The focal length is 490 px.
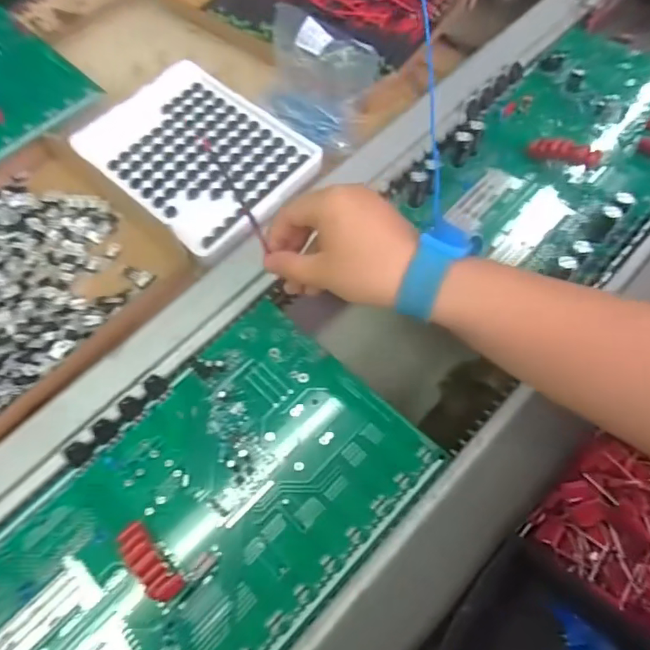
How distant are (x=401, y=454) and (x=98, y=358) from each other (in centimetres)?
23.8

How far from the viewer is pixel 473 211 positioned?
433 millimetres

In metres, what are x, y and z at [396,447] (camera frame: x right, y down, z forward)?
(0.047, 0.083, 0.342)

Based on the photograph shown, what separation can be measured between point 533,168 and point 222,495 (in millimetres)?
380

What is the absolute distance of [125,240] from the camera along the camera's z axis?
1.430 ft

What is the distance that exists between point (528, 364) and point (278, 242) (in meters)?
0.165

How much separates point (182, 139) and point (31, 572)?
0.383 metres

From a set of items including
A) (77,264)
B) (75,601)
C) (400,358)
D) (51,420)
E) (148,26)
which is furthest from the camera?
(148,26)

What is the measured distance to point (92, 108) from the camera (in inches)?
18.72

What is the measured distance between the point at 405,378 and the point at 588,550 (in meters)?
0.189

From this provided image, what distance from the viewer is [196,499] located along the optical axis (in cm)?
33.1

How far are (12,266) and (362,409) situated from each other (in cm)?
32.9

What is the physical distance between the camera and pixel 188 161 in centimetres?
46.2

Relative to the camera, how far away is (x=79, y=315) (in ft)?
1.290

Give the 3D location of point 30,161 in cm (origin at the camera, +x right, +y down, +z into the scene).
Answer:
(-29.5, -16.3, 47.0)

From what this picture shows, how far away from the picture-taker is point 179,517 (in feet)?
1.069

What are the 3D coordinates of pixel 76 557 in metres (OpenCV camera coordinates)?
(-0.165, 0.153, 0.319)

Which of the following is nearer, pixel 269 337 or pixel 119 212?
pixel 269 337

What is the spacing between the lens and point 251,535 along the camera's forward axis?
32.1 cm

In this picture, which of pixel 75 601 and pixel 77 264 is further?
pixel 77 264

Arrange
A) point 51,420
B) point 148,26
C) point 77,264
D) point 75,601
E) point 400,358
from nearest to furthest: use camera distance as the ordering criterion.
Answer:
point 75,601 → point 51,420 → point 77,264 → point 400,358 → point 148,26

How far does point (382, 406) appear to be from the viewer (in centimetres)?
35.7

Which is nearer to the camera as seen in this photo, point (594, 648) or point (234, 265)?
point (594, 648)
